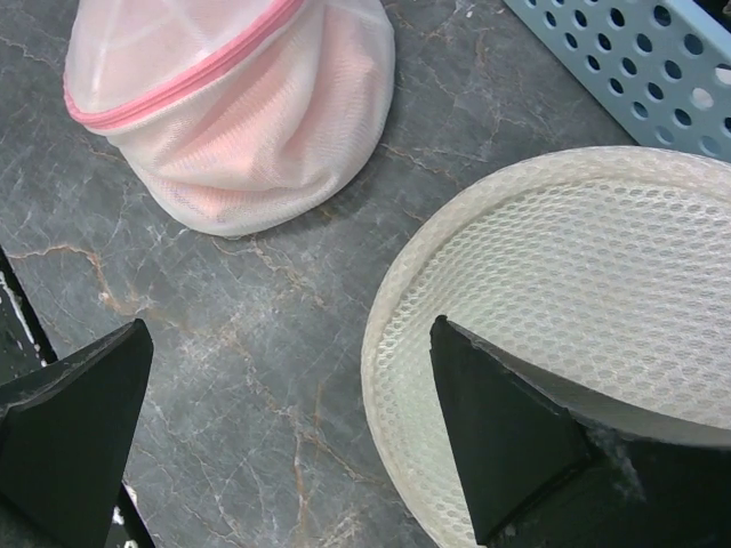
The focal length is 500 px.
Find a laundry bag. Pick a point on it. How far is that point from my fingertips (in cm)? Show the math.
Where the fingertips would meet: at (289, 331), depth: about 15.0 cm
Laundry bag: at (231, 88), depth: about 21.5 cm
Forward = object depth - fingertip depth = 21.5 - 15.0 = 6.5 cm
Right of the fingertips: about -2.6 cm
Down from the fingertips: about -9.8 cm
Distance = sqrt(forward^2 + right^2 + down^2) = sqrt(6.5^2 + (-2.6)^2 + (-9.8)^2) = 12.0 cm
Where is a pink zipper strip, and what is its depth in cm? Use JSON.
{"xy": [241, 46], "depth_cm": 21.0}
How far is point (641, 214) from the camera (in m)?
0.167
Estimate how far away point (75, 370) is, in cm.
10.2
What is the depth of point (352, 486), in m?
0.233
